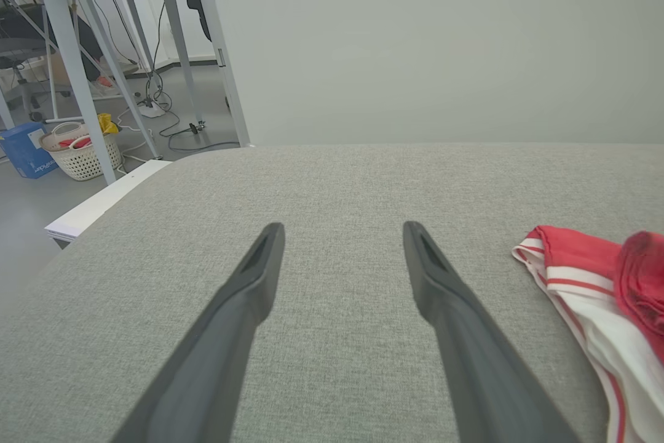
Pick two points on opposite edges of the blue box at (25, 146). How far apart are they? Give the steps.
Physical size ≈ 22.4 cm
Opposite edges: (17, 126), (39, 177)
Apparent size = √((39 - 17)² + (177 - 126)²) = 56 px
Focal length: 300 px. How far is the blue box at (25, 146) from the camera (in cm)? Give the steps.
Depth = focal length · physical size / apparent size = 300 · 22.4 / 56 = 120.0 cm
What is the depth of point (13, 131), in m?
1.19
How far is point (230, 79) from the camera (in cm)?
64.5
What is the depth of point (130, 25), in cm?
211.5
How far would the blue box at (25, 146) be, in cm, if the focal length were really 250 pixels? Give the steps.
Depth = focal length · physical size / apparent size = 250 · 22.4 / 56 = 100.0 cm
